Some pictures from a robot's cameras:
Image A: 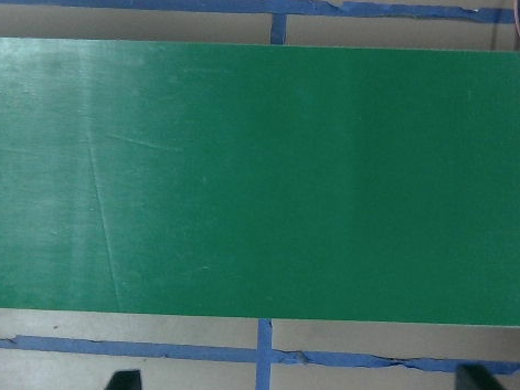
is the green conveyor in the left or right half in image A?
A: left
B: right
A: left
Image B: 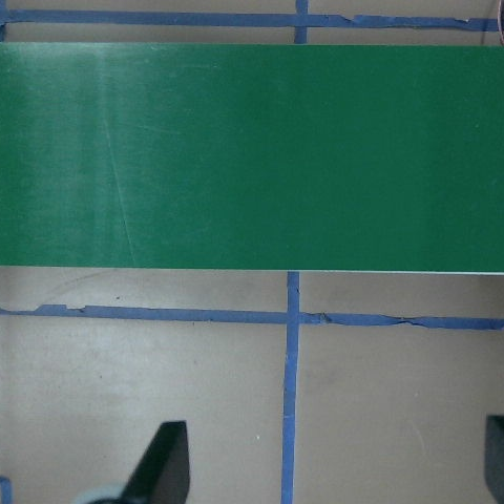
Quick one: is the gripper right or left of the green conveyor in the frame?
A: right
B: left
B: left
